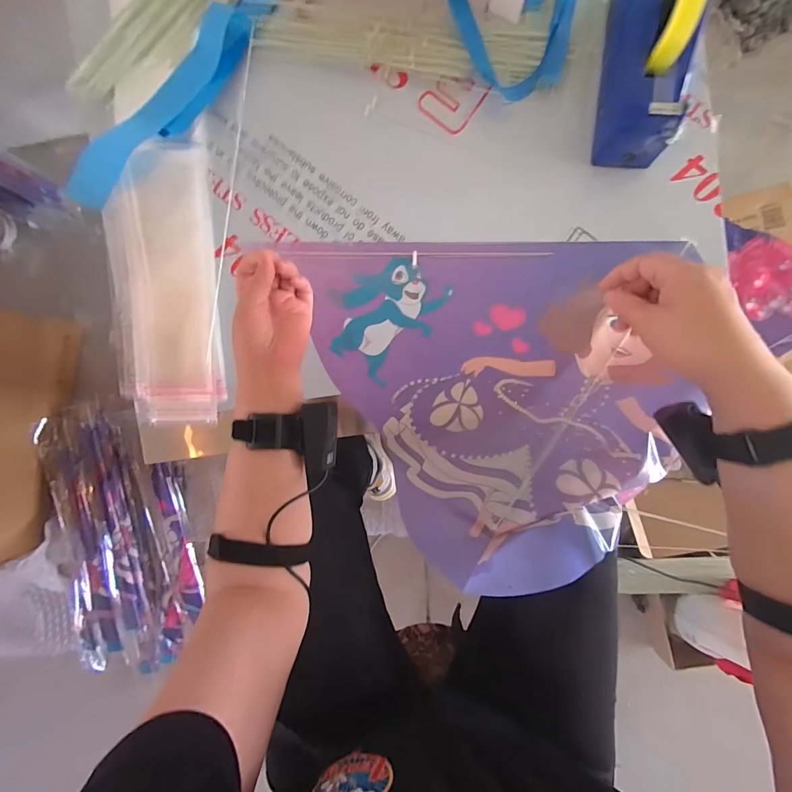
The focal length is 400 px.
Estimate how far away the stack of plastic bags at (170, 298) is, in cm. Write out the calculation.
Edge pixels: (151, 142), (174, 422)
Real span ≈ 36.7 cm
Span in pixels = sqrt((174 - 151)^2 + (422 - 142)^2) = 281 px
Depth = focal length * real span / span in pixels = 400 * 36.7 / 281 = 52.2 cm
